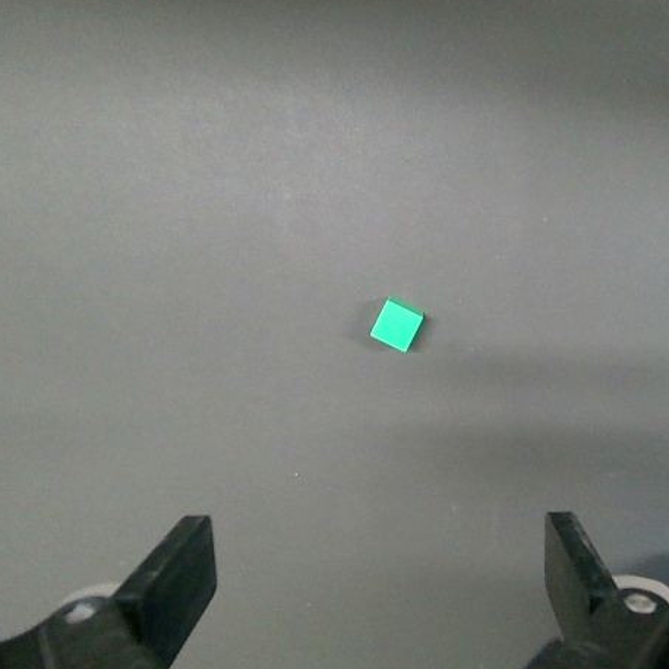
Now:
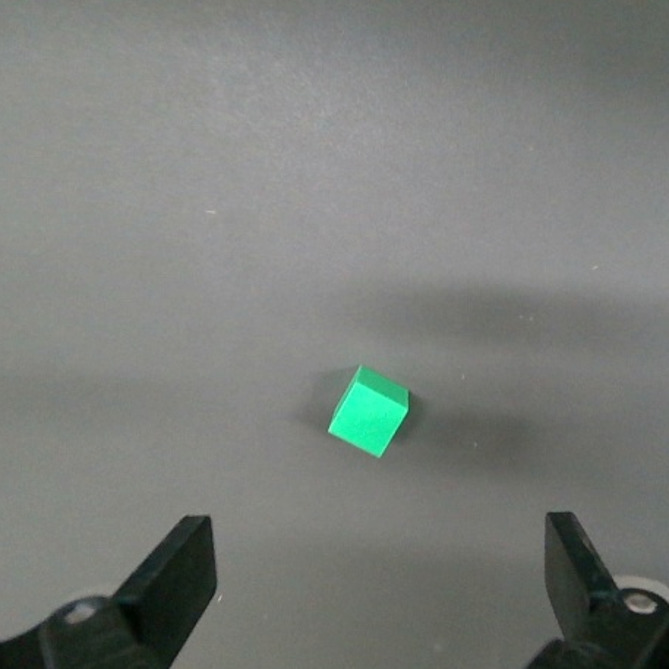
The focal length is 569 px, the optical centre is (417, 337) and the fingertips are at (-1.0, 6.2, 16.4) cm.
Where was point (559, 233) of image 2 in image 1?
[520, 198]
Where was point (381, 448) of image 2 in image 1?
[406, 344]
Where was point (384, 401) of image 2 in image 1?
[407, 315]
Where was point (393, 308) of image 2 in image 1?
[408, 254]
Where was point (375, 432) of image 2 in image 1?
[401, 334]
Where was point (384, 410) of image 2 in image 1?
[407, 321]
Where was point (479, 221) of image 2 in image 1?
[464, 193]
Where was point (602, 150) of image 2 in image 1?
[543, 141]
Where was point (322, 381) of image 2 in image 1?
[363, 308]
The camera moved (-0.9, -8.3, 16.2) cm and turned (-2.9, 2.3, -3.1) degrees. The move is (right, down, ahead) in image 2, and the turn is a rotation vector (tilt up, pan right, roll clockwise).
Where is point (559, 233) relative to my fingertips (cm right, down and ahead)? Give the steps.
In image 1: (520, 198)
Lens distortion: small
Without the rotation = (520, 198) rotated by (2.9, -2.3, 3.1) degrees = (506, 173)
Shift in y = 173 - 233 = -60 px
Pixels from centre = 173 - 337 = -164 px
Depth = (focal length * move down - pixels from centre * move ahead) / shift = (569 * (-8.3) - (-164) * 16.2) / (-60) = (-4722.7 - (-2656.8)) / (-60) = -2065.9 / (-60) = 34.4 cm
Right of the camera = (x - centre x) * depth / focal length = (559 - 417) * 34.4 / 569 = 8.6 cm
Down from the camera = (y - centre y) * depth / focal length = (233 - 337) * 34.4 / 569 = -6.3 cm
From the fingertips = (right, down, depth) - fingertips = (8.6, -6.3, 34.4) - (-1.0, 6.2, 16.4) = (9.6, -12.5, 18.0) cm
Would closing now pinch that exact spot? no
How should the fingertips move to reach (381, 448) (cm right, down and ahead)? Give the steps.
In image 1: (406, 344)
Lens distortion: small
Without the rotation = (406, 344) rotated by (2.9, -2.3, 3.1) degrees = (384, 314)
Shift in y = 314 - 448 = -134 px
Pixels from centre = 314 - 337 = -23 px
Depth = (focal length * move down - pixels from centre * move ahead) / shift = (569 * (-8.3) - (-23) * 16.2) / (-134) = (-4722.7 - (-372.6)) / (-134) = -4350.1 / (-134) = 32.5 cm
Right of the camera = (x - centre x) * depth / focal length = (381 - 417) * 32.5 / 569 = -2.1 cm
Down from the camera = (y - centre y) * depth / focal length = (448 - 337) * 32.5 / 569 = 6.3 cm
From the fingertips = (right, down, depth) - fingertips = (-2.1, 6.3, 32.5) - (-1.0, 6.2, 16.4) = (-1.1, 0.1, 16.1) cm
Would closing now pinch that exact spot? no
